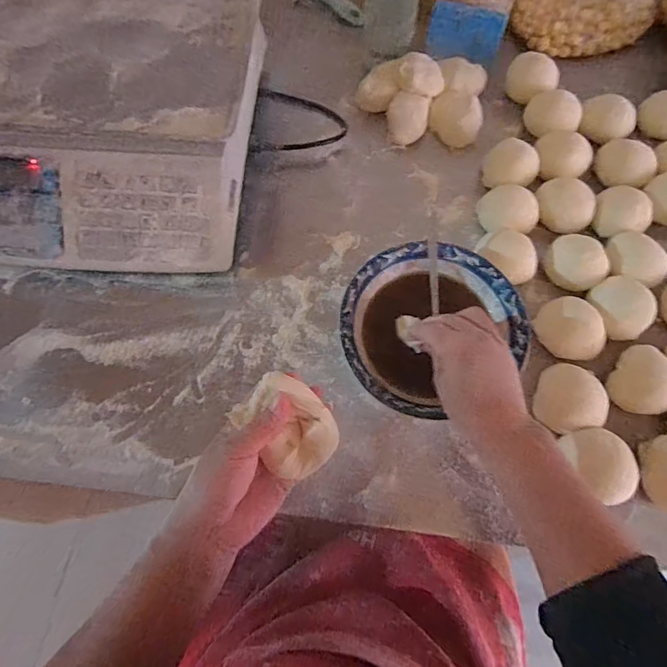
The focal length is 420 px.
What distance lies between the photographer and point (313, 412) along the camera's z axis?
0.328 m

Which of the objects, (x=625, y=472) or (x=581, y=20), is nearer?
(x=625, y=472)

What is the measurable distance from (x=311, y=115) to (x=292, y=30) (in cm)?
18.6

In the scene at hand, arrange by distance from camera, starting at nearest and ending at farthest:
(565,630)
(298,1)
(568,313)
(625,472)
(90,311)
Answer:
1. (565,630)
2. (625,472)
3. (568,313)
4. (90,311)
5. (298,1)

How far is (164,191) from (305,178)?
0.554 feet

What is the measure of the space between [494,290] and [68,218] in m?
0.450

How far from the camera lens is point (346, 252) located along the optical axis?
1.593 ft

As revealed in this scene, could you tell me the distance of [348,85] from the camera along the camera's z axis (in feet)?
1.904

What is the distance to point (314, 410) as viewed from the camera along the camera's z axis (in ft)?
1.082

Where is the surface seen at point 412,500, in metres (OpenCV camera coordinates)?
(0.074, 0.153, 0.398)

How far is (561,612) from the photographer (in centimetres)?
29.4

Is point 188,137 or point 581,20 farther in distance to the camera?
point 581,20

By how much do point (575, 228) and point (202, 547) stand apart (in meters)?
0.483

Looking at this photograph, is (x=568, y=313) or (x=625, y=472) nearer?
(x=625, y=472)

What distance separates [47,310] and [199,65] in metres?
0.319

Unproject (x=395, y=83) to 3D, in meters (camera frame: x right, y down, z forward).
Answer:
(0.081, -0.322, 0.528)

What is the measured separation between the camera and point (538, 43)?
22.60 inches

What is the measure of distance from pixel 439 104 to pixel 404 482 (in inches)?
18.13

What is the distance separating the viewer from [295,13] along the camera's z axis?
24.70 inches

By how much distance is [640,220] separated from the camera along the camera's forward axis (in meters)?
0.455

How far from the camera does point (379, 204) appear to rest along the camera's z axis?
50.9 centimetres

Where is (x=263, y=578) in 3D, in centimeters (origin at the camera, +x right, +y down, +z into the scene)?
(-8.1, 28.6, 51.6)

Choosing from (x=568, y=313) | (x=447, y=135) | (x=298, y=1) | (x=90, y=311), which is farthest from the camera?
(x=298, y=1)
